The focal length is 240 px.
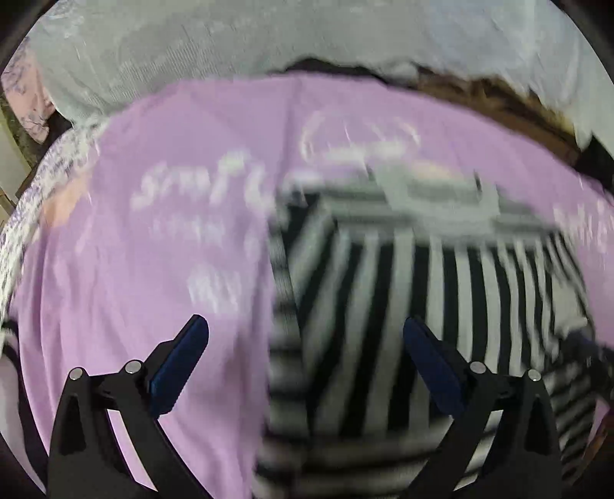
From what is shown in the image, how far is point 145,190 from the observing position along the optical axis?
9.16 inches

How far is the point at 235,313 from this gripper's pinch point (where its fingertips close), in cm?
5.5

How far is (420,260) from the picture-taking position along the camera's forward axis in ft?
0.56

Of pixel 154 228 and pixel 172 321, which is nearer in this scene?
pixel 172 321

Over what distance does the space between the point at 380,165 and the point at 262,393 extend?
10.08 inches

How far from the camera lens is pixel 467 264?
164 mm

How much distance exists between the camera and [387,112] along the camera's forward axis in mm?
299

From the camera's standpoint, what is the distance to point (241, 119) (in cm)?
29.0

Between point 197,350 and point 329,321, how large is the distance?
0.08 metres

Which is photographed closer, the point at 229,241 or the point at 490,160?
the point at 229,241

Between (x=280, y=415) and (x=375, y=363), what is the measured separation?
0.215ft

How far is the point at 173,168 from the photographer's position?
9.80 inches

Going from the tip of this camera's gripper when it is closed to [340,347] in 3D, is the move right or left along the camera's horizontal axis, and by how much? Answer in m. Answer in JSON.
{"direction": "right", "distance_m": 0.022}

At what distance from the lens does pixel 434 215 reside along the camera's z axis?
0.675 ft

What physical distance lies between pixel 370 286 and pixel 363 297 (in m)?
0.01

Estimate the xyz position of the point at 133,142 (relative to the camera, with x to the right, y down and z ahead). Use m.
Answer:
(-0.301, -0.192, 0.301)

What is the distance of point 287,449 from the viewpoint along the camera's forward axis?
0.10m

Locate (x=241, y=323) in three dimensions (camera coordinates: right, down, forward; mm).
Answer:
(-44, 48, 153)

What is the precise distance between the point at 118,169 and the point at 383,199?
1.245ft

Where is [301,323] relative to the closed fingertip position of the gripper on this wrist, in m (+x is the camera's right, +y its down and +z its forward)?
(-0.002, 0.011, 0.015)

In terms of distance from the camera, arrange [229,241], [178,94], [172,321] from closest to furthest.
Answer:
[172,321], [229,241], [178,94]

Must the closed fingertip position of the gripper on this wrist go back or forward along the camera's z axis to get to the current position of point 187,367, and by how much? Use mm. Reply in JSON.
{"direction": "back", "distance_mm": 49}

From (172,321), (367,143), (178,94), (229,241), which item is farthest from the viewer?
(178,94)

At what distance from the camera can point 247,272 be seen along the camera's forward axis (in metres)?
0.18

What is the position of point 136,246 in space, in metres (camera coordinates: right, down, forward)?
(-0.163, -0.005, 0.188)

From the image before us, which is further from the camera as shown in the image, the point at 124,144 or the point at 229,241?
the point at 124,144

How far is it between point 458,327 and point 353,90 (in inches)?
15.20
